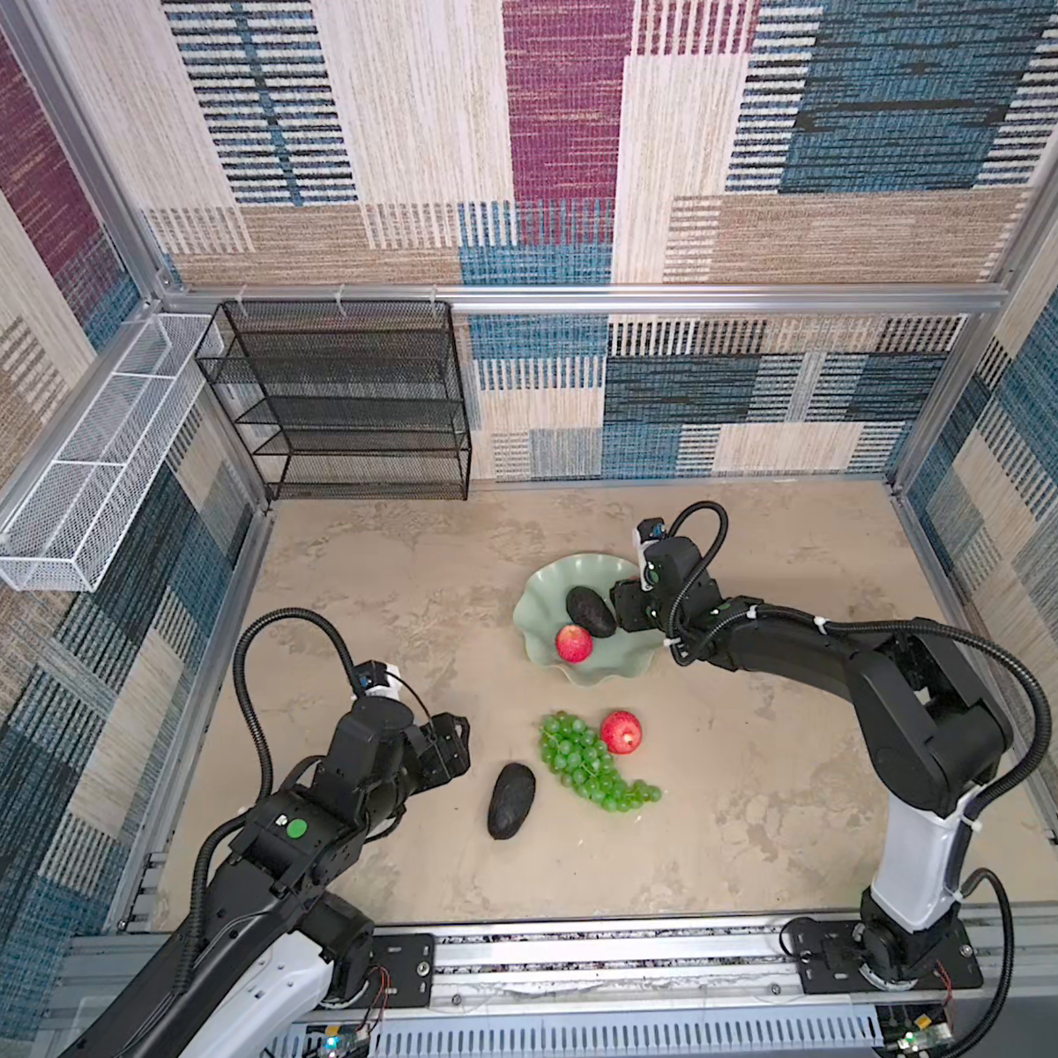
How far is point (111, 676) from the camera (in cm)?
85.5
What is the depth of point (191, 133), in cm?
79.9
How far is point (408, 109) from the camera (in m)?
0.784
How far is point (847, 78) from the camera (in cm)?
77.2
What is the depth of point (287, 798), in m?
0.560
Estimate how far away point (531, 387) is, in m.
1.118
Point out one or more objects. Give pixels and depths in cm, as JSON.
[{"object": "red apple near grapes", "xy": [622, 732], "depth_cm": 87.8}, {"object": "black wire shelf rack", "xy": [330, 400], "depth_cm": 112.2}]
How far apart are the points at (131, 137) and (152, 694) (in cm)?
71.0
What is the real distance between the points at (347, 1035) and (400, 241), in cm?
96.4
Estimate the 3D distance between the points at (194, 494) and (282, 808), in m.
0.683
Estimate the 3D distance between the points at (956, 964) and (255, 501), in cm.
125.5
